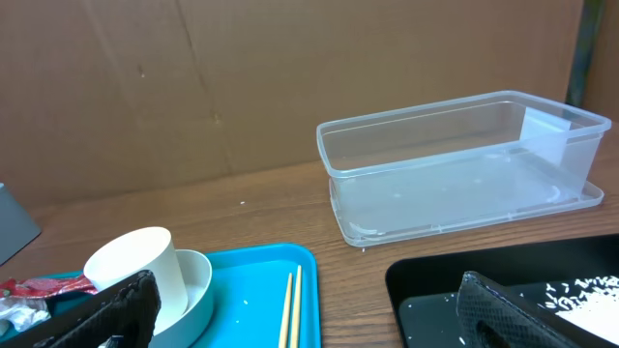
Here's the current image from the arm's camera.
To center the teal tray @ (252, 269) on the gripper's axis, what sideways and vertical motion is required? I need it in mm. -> 65 millimeters left, then 187 millimeters down.
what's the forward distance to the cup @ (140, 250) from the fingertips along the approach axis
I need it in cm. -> Approx. 16.2 centimeters.
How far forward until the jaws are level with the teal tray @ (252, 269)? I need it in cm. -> Approx. 21.9 centimeters.
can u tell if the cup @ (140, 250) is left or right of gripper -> Left.
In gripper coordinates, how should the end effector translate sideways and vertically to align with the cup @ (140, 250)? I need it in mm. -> 156 millimeters left, then 116 millimeters down.
